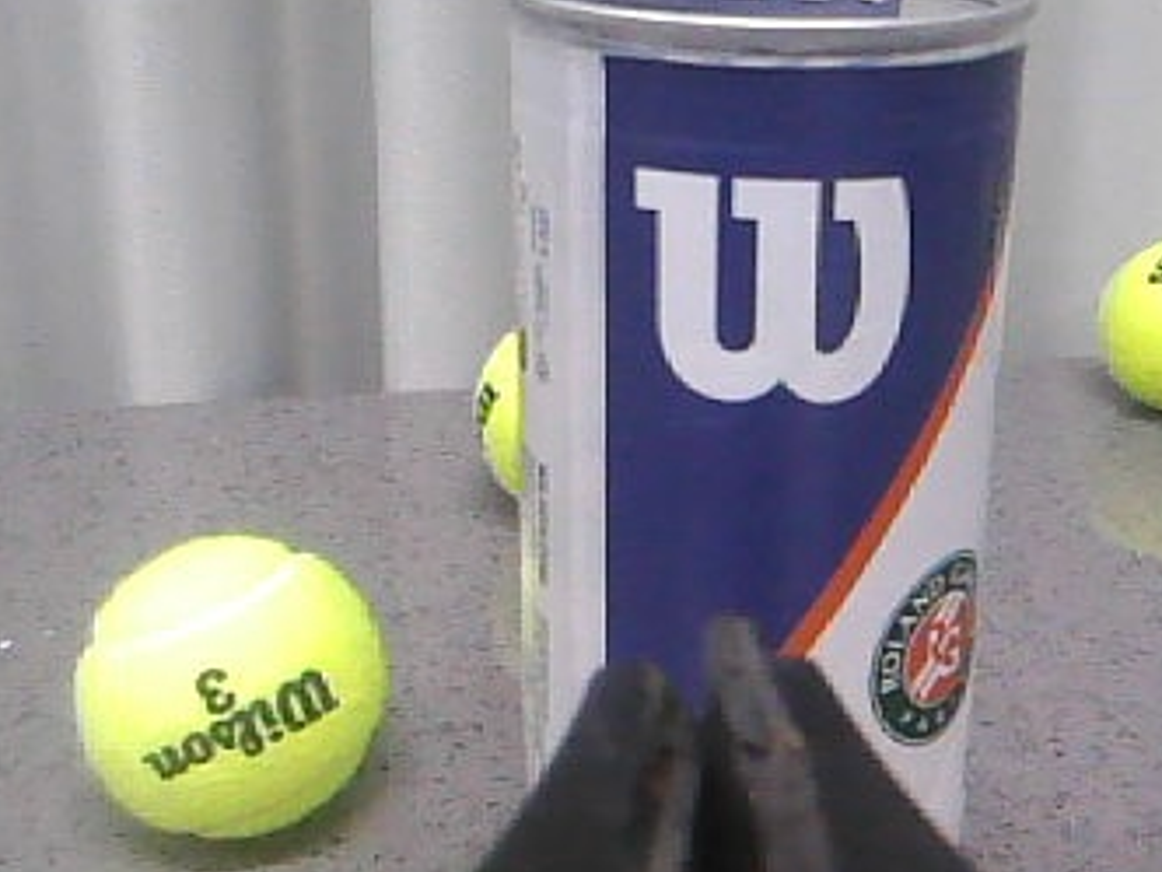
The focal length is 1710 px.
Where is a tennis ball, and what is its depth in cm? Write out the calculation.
Position in the image: (229, 688)
Opposite edges: (75, 686), (386, 686)
Apparent size = 386 - 75 = 311 px
True size ≈ 6.8 cm
Depth = focal length · true size / apparent size = 1710 · 6.8 / 311 = 37.4 cm
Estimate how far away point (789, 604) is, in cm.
23.9
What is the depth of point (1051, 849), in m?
0.401
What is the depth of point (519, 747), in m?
0.437
